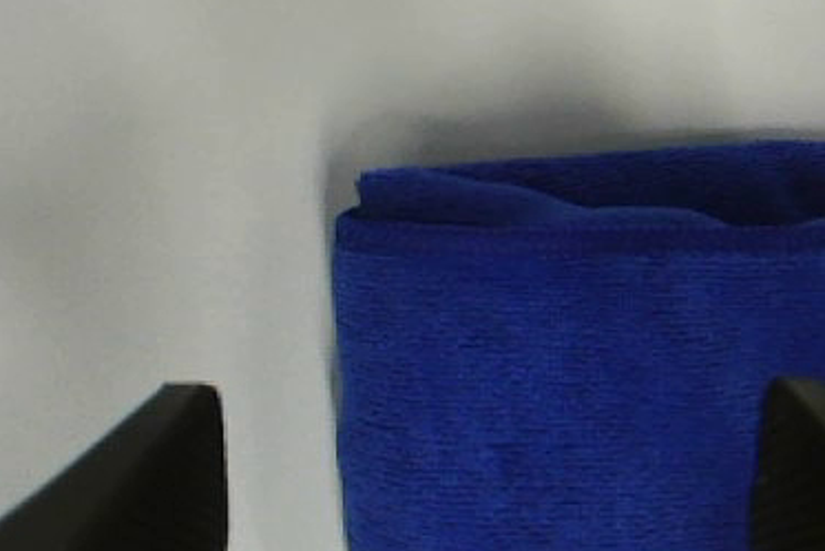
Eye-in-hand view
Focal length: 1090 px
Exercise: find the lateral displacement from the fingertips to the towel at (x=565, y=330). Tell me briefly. My estimate is 1.6 cm to the right.
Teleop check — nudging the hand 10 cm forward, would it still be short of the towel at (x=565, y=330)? No.
